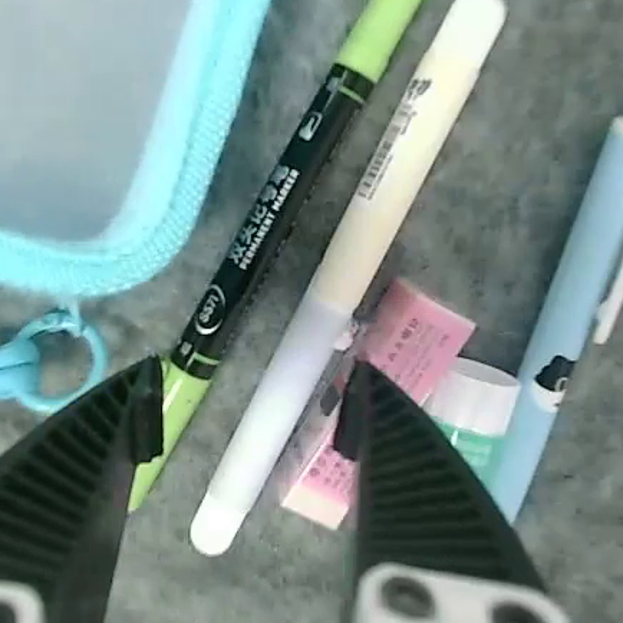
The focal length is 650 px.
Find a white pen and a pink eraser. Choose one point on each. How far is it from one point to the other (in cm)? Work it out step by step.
White pen: at (445, 76), depth ≈ 13.9 cm
Pink eraser: at (414, 342), depth ≈ 14.3 cm
Gap across the image ≈ 5.8 cm
Depth gap = 14.3 - 13.9 = 0.4 cm
Distance = √(gap across the image² + depth gap²) = √(5.8² + 0.4²) = 5.8 cm
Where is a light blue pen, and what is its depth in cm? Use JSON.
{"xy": [617, 210], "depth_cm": 14.7}
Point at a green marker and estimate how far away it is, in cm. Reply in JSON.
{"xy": [375, 35], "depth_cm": 13.8}
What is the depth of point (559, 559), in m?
0.17
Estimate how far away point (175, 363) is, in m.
0.15
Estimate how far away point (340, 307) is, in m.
0.15
